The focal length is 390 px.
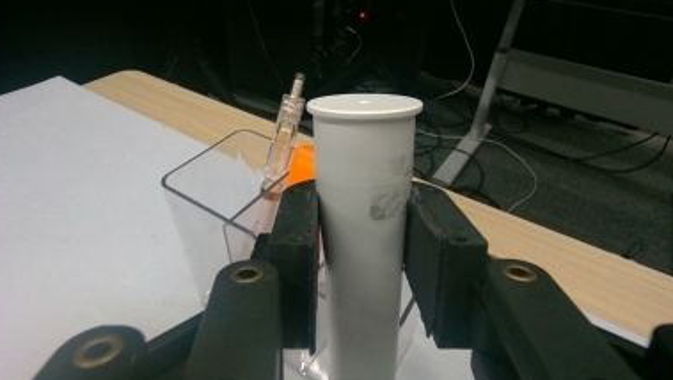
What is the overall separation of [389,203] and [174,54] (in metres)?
1.55

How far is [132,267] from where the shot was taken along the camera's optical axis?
0.876 ft

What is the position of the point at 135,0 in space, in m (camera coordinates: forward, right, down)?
(1.234, -0.653, -0.616)

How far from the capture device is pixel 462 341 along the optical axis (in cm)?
7.8

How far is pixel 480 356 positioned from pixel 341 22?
185.6 cm

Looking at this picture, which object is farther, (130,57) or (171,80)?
(171,80)

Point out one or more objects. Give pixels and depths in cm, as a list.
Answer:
- upright white tube (364, 212): 8.9 cm
- organizer (210, 192): 21.1 cm

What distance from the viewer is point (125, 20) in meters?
1.22

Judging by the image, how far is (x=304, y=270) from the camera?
0.245 ft

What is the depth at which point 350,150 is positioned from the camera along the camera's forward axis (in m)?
0.09

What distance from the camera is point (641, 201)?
4.574 feet

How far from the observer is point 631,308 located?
0.29 metres

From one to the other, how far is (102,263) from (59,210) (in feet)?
0.26

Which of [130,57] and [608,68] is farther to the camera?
[608,68]

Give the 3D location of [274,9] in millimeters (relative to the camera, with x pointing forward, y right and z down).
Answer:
(1386, -225, -651)

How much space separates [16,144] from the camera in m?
0.37

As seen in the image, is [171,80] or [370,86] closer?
[171,80]

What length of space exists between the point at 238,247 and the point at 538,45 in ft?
5.88
